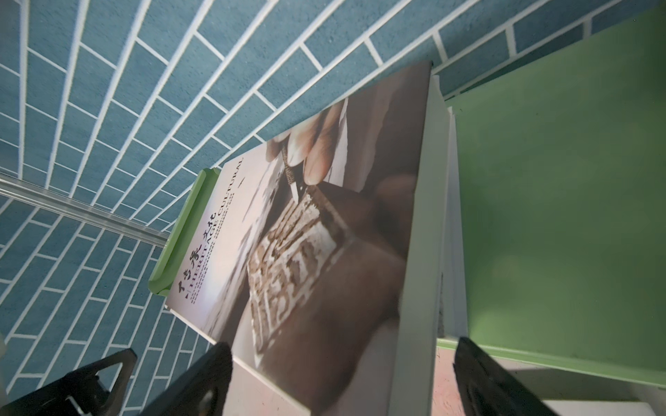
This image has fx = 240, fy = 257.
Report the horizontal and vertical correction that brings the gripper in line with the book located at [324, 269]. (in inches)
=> 0.2 inches left; 0.5 inches up
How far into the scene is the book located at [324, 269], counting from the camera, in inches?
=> 4.6 inches
